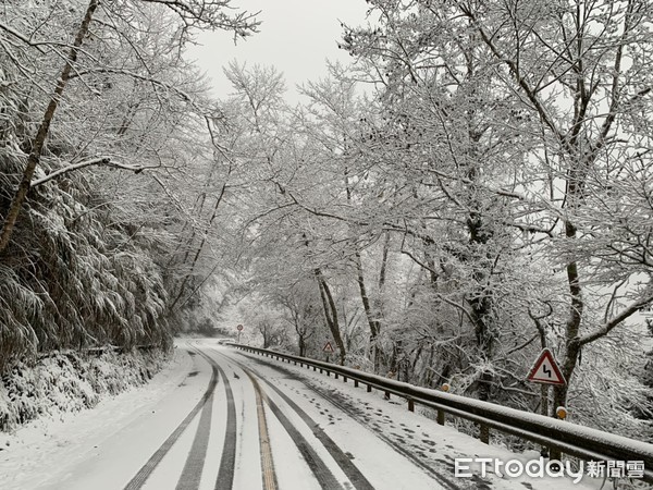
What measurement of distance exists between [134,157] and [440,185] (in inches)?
254

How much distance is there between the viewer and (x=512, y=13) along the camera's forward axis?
6.28m

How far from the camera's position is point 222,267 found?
24.2 m

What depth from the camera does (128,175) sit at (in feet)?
39.1

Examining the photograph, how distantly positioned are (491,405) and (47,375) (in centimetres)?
892

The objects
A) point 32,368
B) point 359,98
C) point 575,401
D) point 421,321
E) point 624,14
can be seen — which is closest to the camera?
point 624,14

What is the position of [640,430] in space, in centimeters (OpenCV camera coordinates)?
(871, 515, 1085)

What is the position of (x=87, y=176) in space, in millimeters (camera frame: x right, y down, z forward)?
(-6201, -1766, 10148)

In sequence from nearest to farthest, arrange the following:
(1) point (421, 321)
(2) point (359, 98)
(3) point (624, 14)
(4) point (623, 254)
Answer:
(4) point (623, 254) < (3) point (624, 14) < (1) point (421, 321) < (2) point (359, 98)

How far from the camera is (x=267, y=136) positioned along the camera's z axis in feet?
62.8

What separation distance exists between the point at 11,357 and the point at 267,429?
484cm

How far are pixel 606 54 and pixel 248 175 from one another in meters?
11.0

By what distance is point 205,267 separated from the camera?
27047 millimetres

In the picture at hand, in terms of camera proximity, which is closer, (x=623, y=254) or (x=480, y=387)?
(x=623, y=254)

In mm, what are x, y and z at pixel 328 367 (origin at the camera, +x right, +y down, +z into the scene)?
(74, 5563, 17766)

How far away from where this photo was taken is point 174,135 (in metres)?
17.4

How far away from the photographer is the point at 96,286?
32.3 ft

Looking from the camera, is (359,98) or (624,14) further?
(359,98)

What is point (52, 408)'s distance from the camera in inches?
315

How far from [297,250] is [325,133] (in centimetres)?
560

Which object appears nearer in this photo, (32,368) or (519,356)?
(32,368)

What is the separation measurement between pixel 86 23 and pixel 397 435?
8.53m

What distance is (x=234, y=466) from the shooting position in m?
5.25
